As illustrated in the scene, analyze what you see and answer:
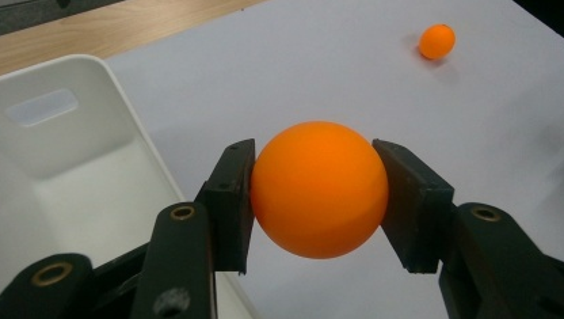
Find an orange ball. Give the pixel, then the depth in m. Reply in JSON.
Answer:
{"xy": [319, 188], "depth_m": 0.079}

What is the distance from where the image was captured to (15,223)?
210 millimetres

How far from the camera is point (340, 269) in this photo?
249 millimetres

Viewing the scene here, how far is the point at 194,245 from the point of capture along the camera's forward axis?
6.1 cm

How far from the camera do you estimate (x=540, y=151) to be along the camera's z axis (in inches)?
13.25

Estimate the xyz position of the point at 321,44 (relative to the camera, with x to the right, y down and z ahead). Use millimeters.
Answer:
(49, -142, 361)

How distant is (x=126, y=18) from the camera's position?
36.4cm

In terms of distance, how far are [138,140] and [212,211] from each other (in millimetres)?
220

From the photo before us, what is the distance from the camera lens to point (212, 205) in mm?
76

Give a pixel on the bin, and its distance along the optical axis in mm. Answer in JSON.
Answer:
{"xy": [69, 175], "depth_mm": 249}

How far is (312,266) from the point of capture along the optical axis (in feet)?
0.810

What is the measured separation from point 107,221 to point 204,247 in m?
0.220

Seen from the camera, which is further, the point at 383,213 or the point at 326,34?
the point at 326,34

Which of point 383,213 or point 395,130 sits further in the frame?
point 395,130

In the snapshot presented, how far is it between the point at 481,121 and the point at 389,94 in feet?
0.377

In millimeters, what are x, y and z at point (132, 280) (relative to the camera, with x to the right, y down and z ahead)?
(-35, 28, 67)

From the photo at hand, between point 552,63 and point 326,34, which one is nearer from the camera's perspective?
point 326,34

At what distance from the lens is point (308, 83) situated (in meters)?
0.332

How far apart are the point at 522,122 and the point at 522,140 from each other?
27 millimetres
